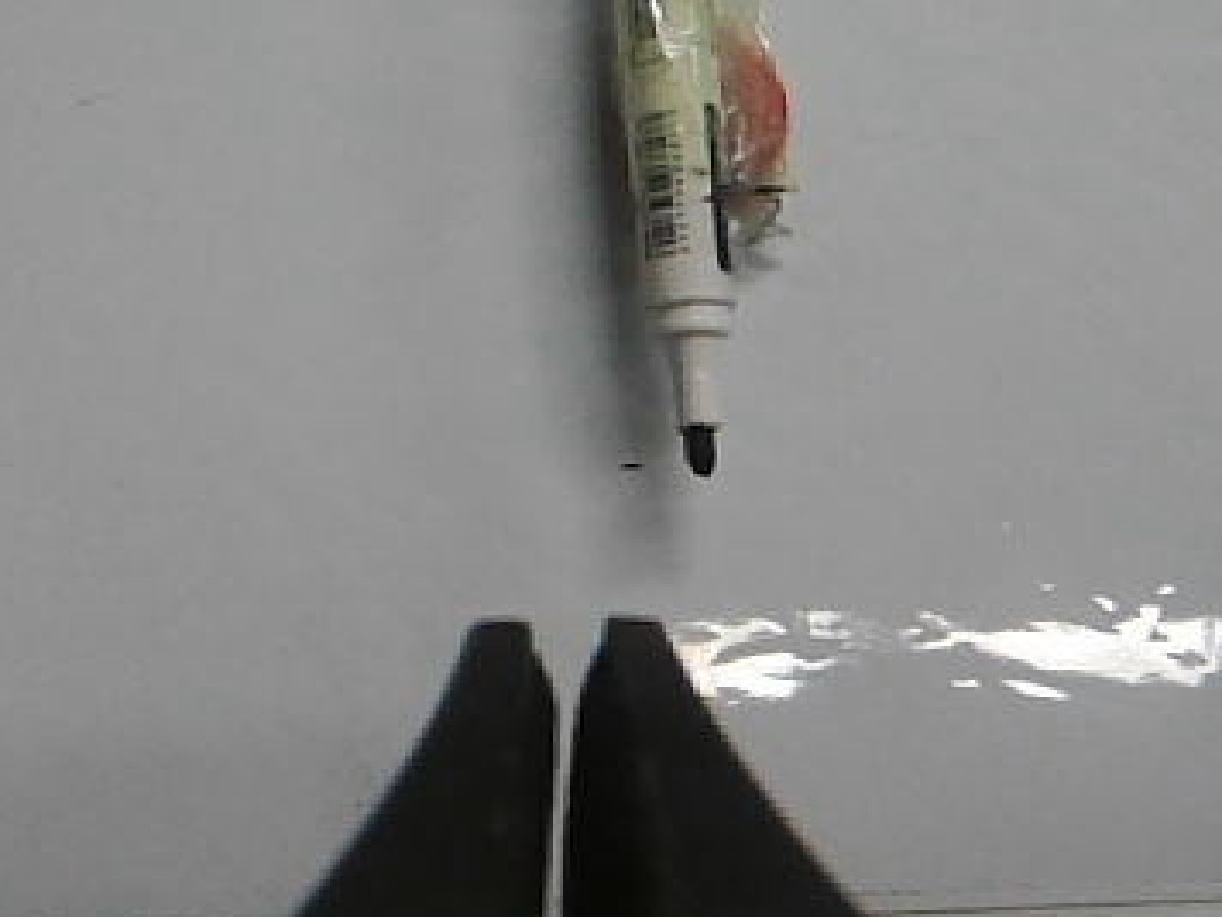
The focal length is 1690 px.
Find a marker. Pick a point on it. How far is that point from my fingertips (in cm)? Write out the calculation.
Where the fingertips would meet: at (560, 742), depth ~ 11.6 cm
Marker: at (667, 29), depth ~ 26.0 cm
Ahead = object depth - fingertip depth = 26.0 - 11.6 = 14.4 cm
Right of the fingertips ~ 1.6 cm
Down from the fingertips ~ -6.9 cm
Straight-line distance = sqrt(ahead**2 + right**2 + down**2) = sqrt(14.4**2 + 1.6**2 + (-6.9)**2) = 16.0 cm
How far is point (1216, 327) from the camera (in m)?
0.282
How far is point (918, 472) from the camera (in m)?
0.275
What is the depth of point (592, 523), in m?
0.271
